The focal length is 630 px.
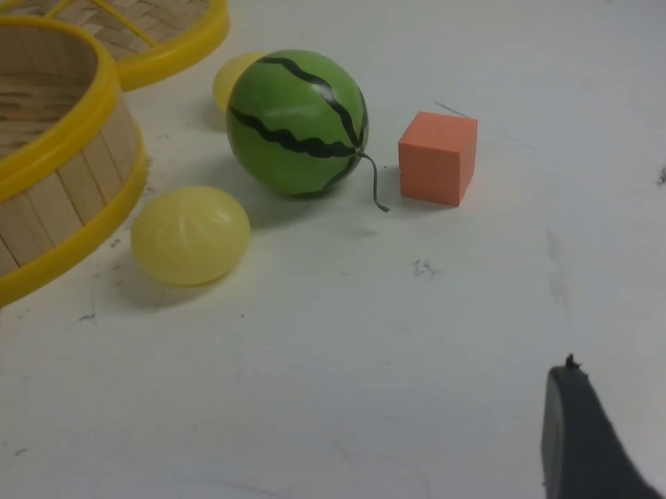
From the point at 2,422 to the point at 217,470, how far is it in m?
0.102

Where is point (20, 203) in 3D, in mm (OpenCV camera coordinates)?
(-147, -22, 313)

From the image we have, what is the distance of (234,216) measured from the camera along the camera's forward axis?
0.319 m

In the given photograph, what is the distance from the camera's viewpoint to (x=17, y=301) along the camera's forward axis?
335mm

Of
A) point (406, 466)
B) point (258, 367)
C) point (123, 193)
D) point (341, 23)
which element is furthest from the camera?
point (341, 23)

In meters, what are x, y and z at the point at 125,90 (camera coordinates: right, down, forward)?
(-0.152, -0.117, 0.483)

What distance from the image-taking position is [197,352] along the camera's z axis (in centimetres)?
29.5

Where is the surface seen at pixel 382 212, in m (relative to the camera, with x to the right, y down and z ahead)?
(0.027, -0.021, 0.348)

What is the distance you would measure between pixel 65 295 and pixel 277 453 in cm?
15.2

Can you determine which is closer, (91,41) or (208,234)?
(208,234)

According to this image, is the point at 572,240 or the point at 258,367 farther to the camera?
the point at 572,240

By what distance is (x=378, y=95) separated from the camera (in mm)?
438

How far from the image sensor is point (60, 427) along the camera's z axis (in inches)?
10.86

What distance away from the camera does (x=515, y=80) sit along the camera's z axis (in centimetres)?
42.9

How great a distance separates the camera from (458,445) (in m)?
0.241

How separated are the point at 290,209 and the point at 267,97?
0.068 m

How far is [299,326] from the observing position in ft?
0.975

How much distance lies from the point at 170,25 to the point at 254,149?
0.236 metres

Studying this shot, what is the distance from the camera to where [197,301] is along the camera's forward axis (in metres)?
0.319

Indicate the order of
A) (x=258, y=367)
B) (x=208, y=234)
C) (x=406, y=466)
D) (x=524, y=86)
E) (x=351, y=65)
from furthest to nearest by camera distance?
(x=351, y=65) → (x=524, y=86) → (x=208, y=234) → (x=258, y=367) → (x=406, y=466)

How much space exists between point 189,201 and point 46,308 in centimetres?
9.2

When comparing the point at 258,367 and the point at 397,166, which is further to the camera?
the point at 397,166

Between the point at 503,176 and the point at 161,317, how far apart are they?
0.656ft
